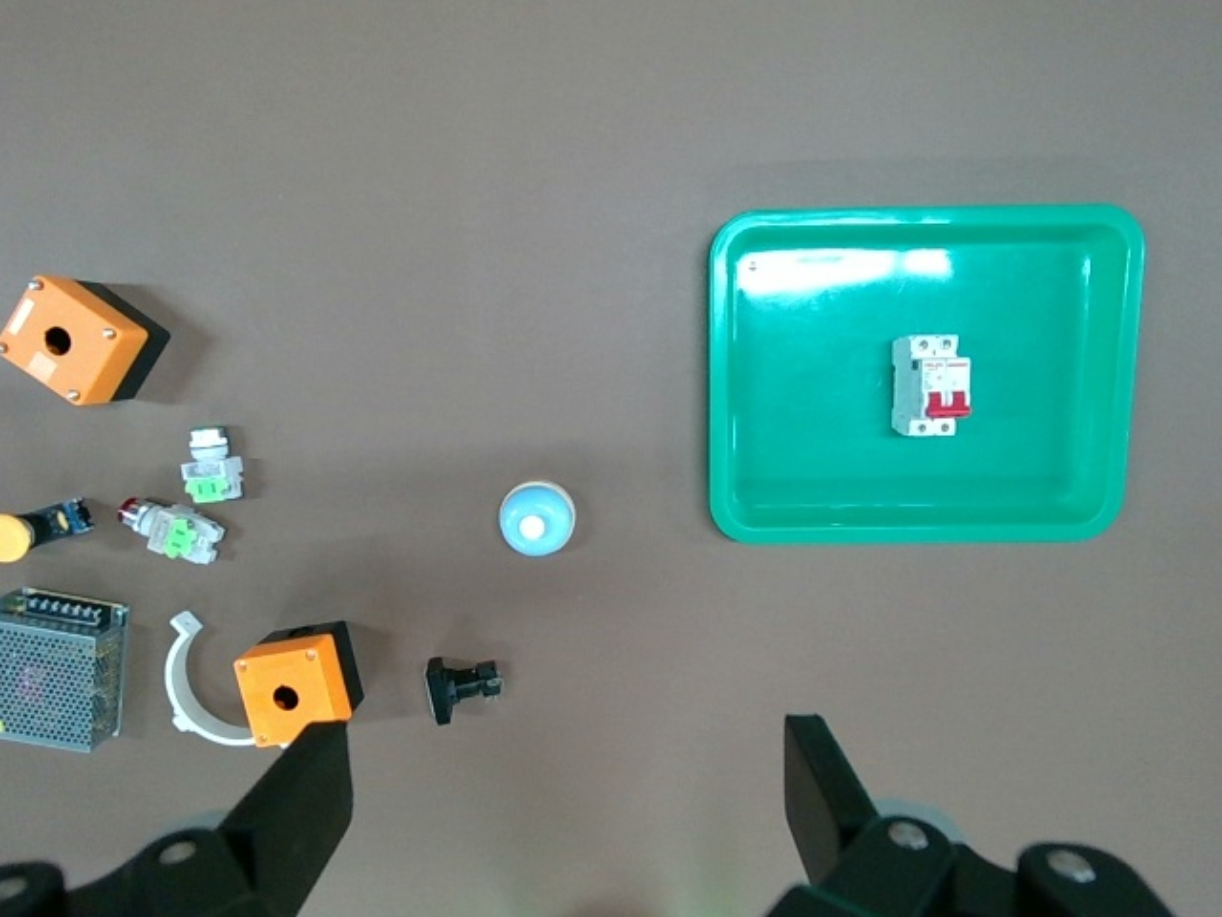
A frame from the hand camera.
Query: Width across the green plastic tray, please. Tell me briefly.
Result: Maybe 33.2 cm.
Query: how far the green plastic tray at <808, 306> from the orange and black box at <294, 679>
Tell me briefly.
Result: Looks like 51.7 cm.
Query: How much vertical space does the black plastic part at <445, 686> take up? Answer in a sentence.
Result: It's 3.8 cm tall.
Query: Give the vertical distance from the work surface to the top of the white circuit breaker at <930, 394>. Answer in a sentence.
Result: It reaches 7.1 cm.
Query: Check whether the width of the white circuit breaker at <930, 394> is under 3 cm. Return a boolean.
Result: false
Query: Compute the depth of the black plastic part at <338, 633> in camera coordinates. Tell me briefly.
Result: Around 64.5 cm.
